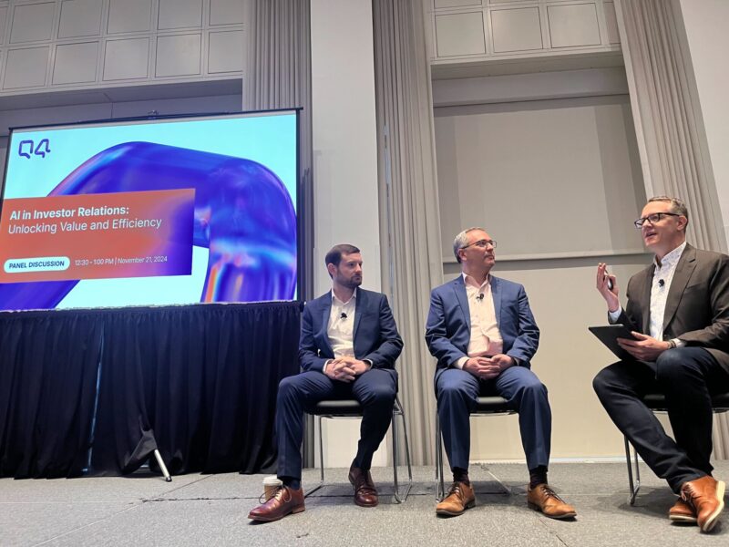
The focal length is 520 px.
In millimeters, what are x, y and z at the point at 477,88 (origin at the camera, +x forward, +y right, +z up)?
(4180, 915, 1488)

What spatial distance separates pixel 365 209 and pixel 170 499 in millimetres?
2122

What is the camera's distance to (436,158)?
13.4 feet

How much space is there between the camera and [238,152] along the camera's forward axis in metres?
3.42

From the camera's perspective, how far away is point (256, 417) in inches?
124

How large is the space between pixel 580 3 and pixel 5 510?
4.88 m

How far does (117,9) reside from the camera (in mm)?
4414

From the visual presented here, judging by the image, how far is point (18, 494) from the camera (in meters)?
2.60

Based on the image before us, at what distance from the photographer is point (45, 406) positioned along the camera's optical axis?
324 cm

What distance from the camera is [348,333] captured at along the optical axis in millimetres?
2543

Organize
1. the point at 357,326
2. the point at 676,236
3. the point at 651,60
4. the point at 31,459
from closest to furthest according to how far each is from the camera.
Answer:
the point at 676,236
the point at 357,326
the point at 31,459
the point at 651,60

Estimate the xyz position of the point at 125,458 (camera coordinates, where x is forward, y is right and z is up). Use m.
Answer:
(3.09, -1.43, -1.10)

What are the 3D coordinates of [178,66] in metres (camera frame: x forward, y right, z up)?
(4.27, -1.53, 1.71)

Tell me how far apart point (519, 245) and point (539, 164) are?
2.21ft

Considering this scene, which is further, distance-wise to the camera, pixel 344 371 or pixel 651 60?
pixel 651 60

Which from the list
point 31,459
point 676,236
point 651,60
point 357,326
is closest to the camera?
point 676,236

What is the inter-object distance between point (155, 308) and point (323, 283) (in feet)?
3.49

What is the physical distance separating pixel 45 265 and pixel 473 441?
3079 mm

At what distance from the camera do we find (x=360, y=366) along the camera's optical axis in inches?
90.0

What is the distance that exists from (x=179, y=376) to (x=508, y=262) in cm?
244

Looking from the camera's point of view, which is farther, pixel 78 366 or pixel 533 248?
pixel 533 248

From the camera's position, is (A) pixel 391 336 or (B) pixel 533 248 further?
(B) pixel 533 248

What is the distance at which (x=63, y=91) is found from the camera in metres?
4.30
